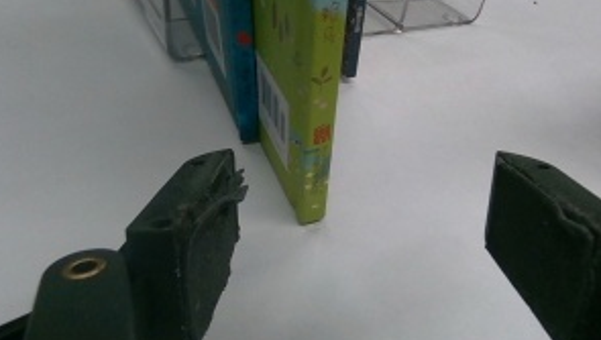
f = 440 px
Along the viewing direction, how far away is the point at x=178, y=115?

~20.7 centimeters.

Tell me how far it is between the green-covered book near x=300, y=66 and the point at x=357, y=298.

~7.8 centimeters.

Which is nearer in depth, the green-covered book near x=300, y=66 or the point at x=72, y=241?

The green-covered book near x=300, y=66.

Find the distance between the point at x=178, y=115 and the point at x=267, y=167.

~5.3 centimeters.

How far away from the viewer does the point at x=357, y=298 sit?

~14.8 centimeters.

